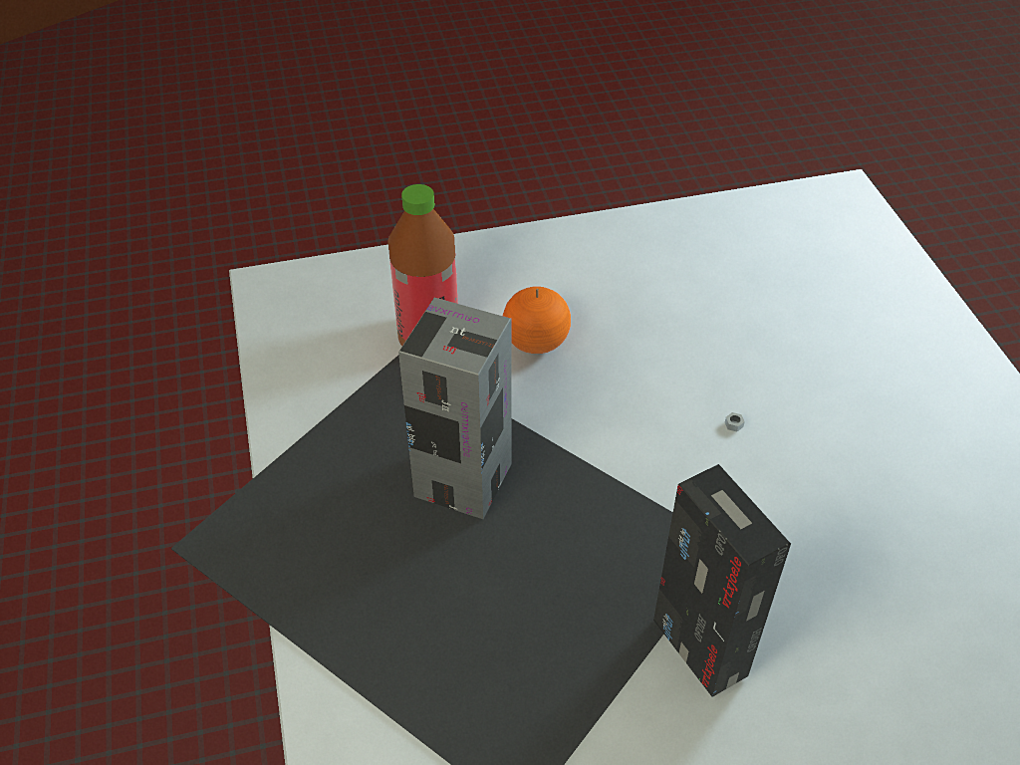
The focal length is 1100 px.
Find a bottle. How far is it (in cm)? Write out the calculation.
Location: (420, 259)
Endpoints: (391, 266), (455, 260)
Span in pixels = √((455 - 391)² + (266 - 260)²) = 64 px
Actual span ≈ 6.2 cm
Distance from the camera = focal length · actual span / span in pixels = 1100 · 6.2 / 64 = 106.6 cm
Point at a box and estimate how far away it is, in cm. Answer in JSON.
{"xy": [458, 405], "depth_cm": 89.3}
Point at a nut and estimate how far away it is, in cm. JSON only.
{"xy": [734, 418], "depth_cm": 107.7}
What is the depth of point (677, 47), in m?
2.969
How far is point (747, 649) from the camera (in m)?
0.848
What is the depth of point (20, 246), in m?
2.410
